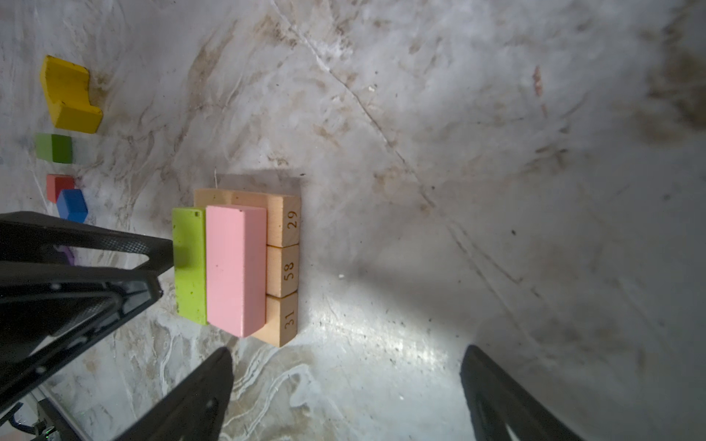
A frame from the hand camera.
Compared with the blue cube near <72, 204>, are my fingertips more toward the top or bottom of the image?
bottom
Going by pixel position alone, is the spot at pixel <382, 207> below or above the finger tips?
above
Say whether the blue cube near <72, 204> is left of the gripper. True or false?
true
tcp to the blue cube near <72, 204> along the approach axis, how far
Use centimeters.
approximately 19.0 centimeters
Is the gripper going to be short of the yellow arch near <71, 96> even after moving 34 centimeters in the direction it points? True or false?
false
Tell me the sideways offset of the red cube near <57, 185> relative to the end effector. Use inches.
12.8 inches to the left
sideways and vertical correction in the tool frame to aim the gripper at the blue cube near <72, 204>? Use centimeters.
29.8 centimeters to the left / 2.2 centimeters down
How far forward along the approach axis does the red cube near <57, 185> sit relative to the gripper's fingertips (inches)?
approximately 8.2 inches
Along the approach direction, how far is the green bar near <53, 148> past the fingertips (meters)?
approximately 0.223 meters
